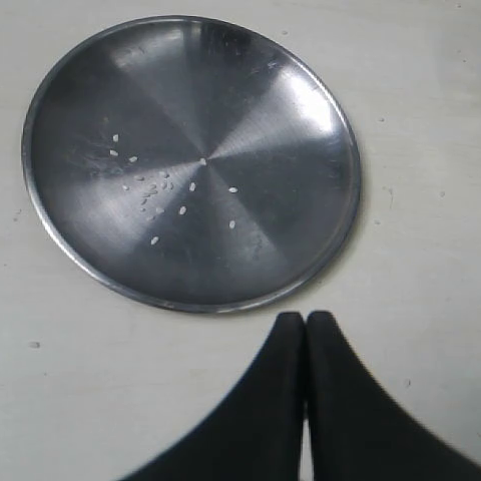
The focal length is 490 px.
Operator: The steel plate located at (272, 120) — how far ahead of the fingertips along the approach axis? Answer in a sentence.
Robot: In the pointing direction, the distance still to close between the jaws and the steel plate is 23.3 cm.
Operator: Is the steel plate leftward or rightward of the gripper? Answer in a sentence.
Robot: The steel plate lies to the gripper's left.
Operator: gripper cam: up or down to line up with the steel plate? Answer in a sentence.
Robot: Going by the hand-eye camera, the hand must shift toward the steel plate up.
